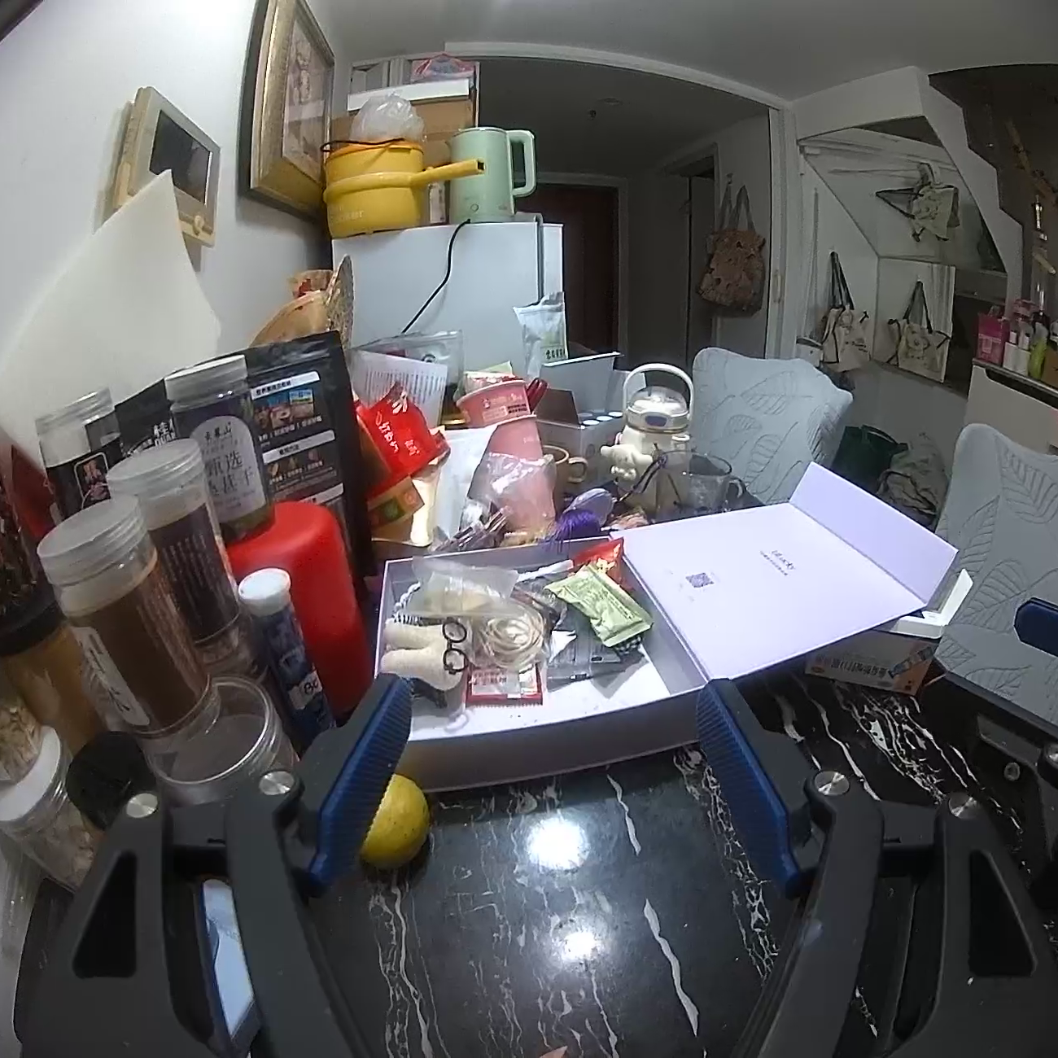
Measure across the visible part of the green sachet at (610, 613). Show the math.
Actual size: about 7.5 cm
Edges: (570, 575), (633, 636)
Size in pixels = sqrt((633 - 570)^2 + (636 - 575)^2) = 88 px
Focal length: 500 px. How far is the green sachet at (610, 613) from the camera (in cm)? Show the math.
Distance from the camera = focal length * actual size / size in pixels = 500 * 7.5 / 88 = 42.6 cm
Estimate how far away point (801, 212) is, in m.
1.546
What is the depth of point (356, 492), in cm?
43.9
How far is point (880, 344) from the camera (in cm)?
190.2
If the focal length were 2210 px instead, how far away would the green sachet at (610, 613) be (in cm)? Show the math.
Distance from the camera = focal length * actual size / size in pixels = 2210 * 7.5 / 88 = 188.4 cm
